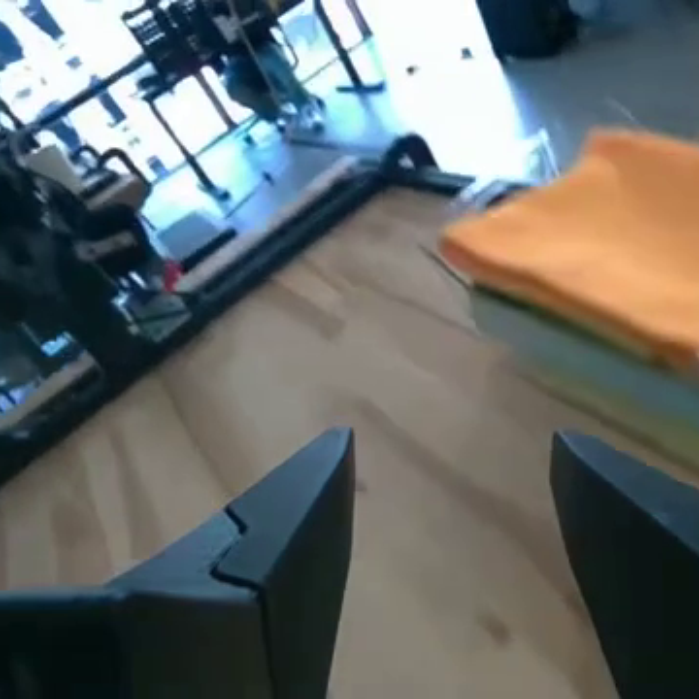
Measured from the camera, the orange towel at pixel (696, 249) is 33cm away.
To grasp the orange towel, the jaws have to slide right.
